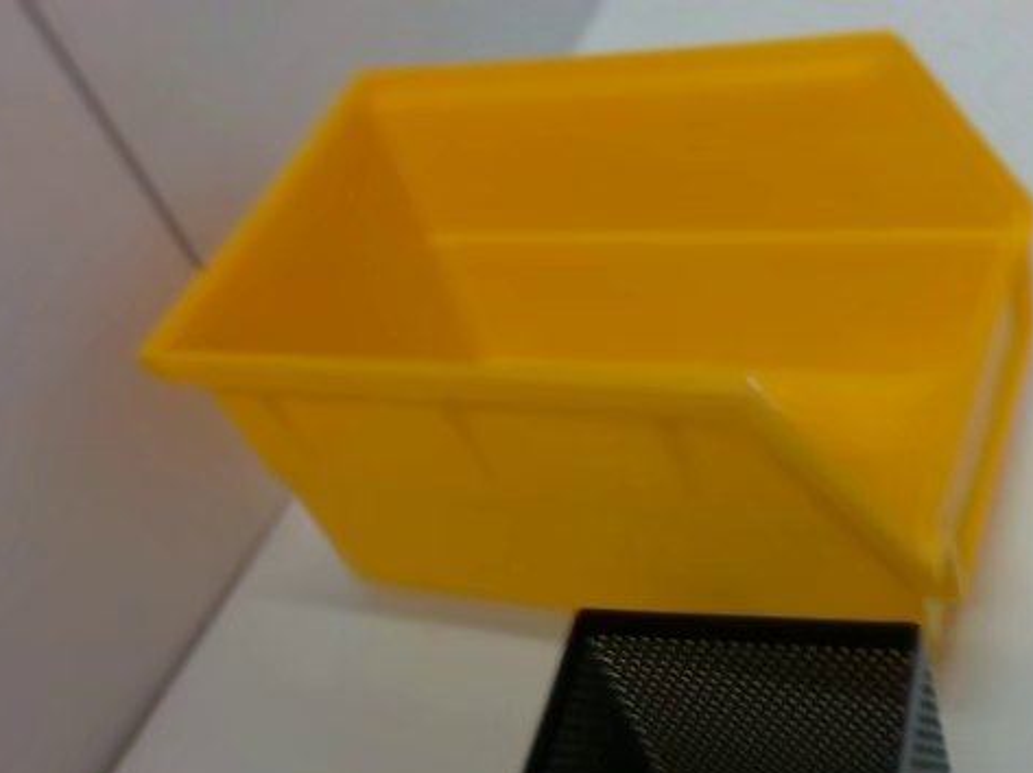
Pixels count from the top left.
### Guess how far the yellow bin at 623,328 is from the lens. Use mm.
Looks like 477 millimeters.

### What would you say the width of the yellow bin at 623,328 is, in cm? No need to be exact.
Best guess: 17 centimeters.

